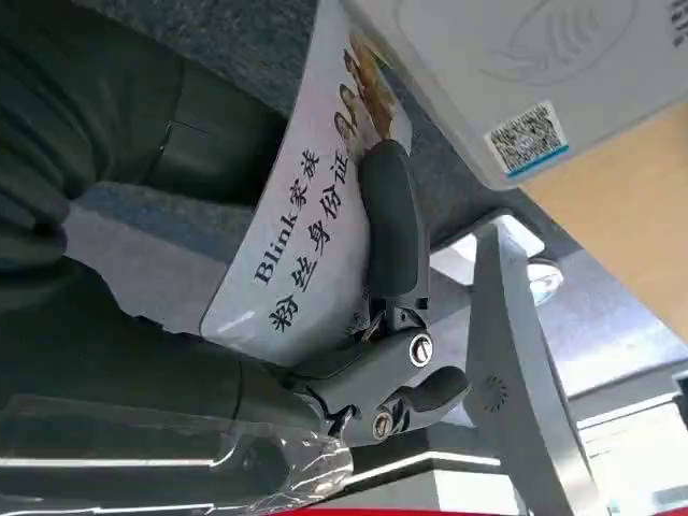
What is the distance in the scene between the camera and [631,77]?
13.0cm

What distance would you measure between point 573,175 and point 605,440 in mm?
3598

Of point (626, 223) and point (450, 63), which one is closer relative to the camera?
point (450, 63)

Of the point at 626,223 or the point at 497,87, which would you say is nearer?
the point at 497,87

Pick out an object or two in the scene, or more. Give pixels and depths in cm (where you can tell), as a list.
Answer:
- card [303, 232]
- sensor [545, 76]: 13.0 cm

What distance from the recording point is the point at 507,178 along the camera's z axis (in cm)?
16.3

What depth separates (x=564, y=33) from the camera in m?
0.119

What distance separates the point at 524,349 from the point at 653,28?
3.997ft

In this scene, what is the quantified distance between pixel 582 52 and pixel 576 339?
92.20 inches

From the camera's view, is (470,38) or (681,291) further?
(681,291)

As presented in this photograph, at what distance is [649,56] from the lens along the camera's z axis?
0.409ft

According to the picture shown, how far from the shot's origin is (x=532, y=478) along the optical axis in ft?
3.432

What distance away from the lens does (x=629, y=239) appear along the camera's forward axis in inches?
9.94

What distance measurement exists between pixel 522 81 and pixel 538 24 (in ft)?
0.055

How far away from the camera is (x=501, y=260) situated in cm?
132.6

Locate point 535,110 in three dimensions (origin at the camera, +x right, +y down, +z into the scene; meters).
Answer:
(0.059, -0.046, 0.139)

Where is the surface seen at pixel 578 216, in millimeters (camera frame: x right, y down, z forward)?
(123, -22, 232)

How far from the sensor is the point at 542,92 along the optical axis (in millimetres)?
134
